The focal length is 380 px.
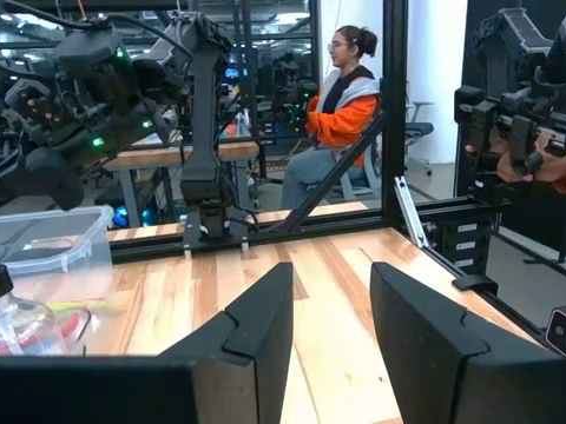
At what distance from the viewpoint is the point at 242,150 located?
194.2 cm

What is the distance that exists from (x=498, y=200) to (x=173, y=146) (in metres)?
1.552

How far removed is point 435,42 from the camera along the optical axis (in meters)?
3.424

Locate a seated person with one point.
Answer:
[339,112]

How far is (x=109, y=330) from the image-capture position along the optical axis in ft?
1.698

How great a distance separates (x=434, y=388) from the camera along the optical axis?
0.218 ft

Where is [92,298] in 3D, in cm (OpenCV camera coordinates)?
(-23.6, 10.8, 48.2)

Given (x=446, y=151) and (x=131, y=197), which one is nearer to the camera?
(x=131, y=197)

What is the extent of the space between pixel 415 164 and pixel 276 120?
1.624 metres

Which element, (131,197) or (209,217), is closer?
(209,217)

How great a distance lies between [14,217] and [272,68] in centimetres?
383.1

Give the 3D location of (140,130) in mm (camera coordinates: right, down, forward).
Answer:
(-175, -101, 481)

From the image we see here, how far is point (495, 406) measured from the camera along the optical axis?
49mm

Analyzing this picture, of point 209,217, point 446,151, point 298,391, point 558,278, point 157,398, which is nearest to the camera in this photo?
point 157,398

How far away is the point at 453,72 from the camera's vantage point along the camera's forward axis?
3.286 m

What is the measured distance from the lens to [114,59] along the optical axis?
42.0 centimetres

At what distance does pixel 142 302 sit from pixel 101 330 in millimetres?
73

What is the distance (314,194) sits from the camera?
2.412ft
